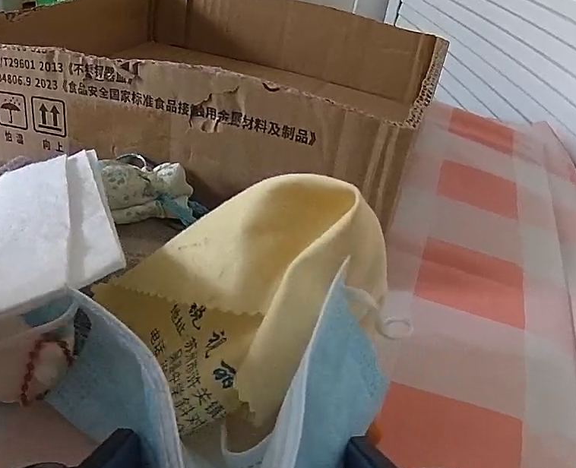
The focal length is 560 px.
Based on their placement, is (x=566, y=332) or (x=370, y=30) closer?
(x=566, y=332)

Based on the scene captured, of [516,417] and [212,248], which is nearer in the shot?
[212,248]

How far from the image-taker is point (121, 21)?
1.421ft

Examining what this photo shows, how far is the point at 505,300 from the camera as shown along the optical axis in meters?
0.27

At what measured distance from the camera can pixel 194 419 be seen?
15.1cm

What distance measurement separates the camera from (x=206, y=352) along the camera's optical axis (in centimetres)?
15.7

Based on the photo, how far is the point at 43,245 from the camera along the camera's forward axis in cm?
15.4

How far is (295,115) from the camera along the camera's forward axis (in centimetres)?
22.2

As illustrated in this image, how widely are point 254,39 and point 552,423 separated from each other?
37.7 centimetres

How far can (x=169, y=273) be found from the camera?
0.17 metres

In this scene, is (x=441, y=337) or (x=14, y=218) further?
(x=441, y=337)

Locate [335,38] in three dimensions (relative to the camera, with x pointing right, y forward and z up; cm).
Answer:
(4.0, 44.2, 16.0)

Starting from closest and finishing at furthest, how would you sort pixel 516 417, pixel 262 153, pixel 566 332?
1. pixel 516 417
2. pixel 262 153
3. pixel 566 332

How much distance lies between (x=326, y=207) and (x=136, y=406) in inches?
2.79

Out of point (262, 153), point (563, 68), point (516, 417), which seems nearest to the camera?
point (516, 417)

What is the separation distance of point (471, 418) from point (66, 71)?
228mm

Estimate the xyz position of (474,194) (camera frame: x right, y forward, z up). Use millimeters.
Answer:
(122, 359, 28)

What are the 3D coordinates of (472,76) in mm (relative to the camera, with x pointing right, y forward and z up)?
(250, 725, 219)

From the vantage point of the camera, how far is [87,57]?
236 mm

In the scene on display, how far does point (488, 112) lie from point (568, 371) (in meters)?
0.51

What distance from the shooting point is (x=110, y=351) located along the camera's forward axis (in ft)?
0.43

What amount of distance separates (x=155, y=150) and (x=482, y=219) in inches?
7.81

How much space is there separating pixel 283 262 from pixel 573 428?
147 millimetres
